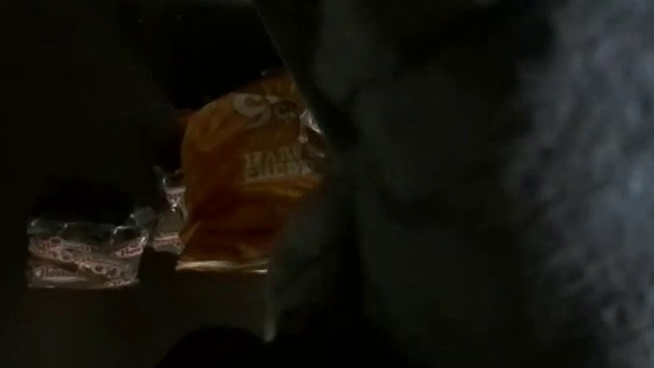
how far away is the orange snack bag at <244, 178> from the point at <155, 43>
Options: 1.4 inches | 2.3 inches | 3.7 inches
3.7 inches
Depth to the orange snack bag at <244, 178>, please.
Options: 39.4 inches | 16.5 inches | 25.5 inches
16.5 inches
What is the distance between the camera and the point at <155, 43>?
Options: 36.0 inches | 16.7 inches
16.7 inches
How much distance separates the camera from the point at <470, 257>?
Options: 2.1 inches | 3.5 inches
3.5 inches
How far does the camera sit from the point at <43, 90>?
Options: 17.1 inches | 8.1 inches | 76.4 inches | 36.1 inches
17.1 inches
